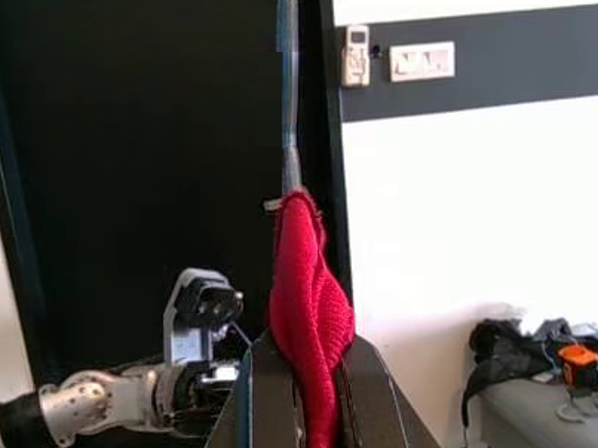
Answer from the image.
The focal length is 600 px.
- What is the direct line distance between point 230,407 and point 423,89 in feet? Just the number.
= 4.7
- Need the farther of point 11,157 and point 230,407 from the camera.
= point 11,157
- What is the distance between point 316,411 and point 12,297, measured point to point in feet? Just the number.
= 4.6
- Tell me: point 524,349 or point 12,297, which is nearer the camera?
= point 12,297
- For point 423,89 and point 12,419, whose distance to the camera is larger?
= point 423,89
